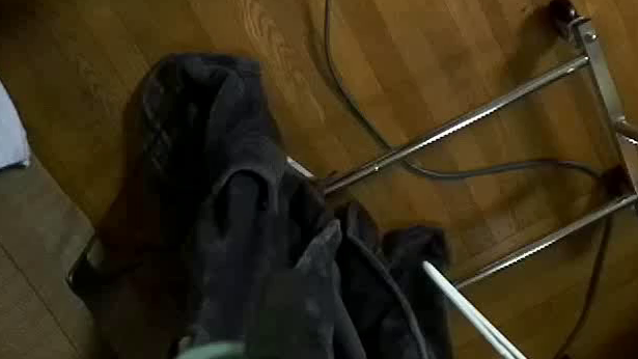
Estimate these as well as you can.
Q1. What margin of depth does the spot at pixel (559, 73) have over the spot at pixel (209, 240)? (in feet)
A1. approx. 1.2 feet

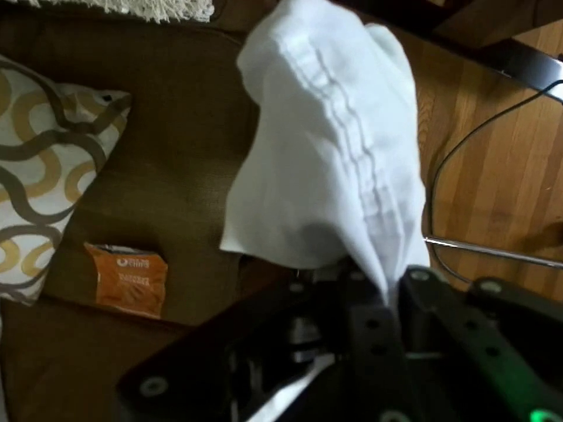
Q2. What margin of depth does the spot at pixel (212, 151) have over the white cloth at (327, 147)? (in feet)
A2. approx. 1.9 feet

